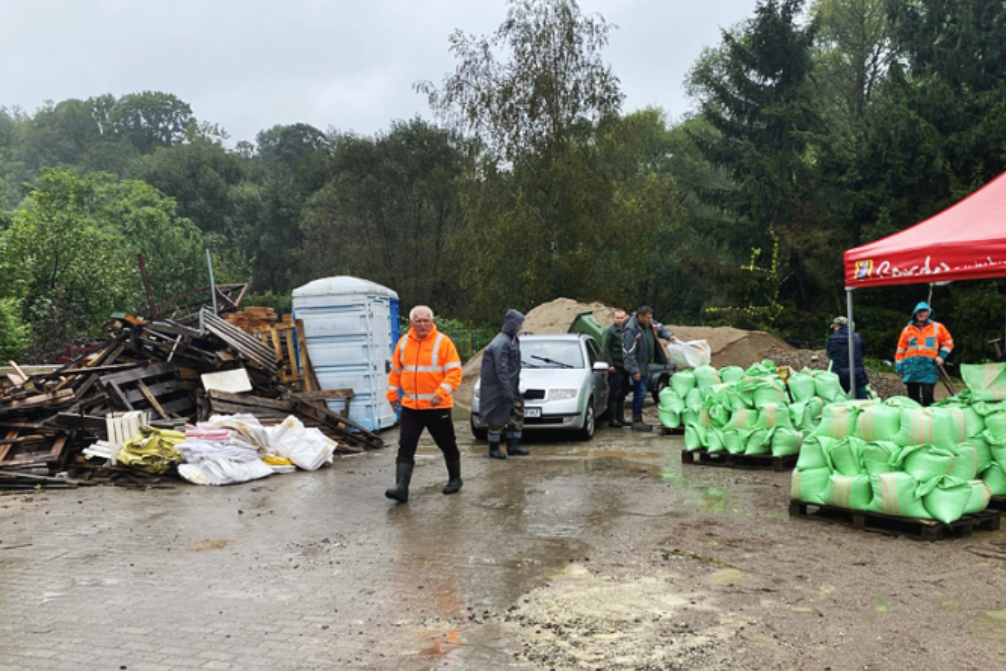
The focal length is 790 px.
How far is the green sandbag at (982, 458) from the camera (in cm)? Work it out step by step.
Opposite edges: (968, 437), (982, 472)
True size ≈ 34.0 cm
Size in pixels = √((982 - 968)² + (472 - 437)²) = 38 px
Distance = focal length × true size / size in pixels = 790 × 34.0 / 38 = 706.8 cm
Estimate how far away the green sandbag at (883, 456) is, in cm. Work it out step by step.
Opposite edges: (861, 455), (900, 455)
True size ≈ 32.3 cm
Size in pixels = 900 - 861 = 39 px
Distance = focal length × true size / size in pixels = 790 × 32.3 / 39 = 654.3 cm
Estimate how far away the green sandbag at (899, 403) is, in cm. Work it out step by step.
Opposite edges: (882, 402), (918, 402)
True size ≈ 30.6 cm
Size in pixels = 918 - 882 = 36 px
Distance = focal length × true size / size in pixels = 790 × 30.6 / 36 = 671.5 cm
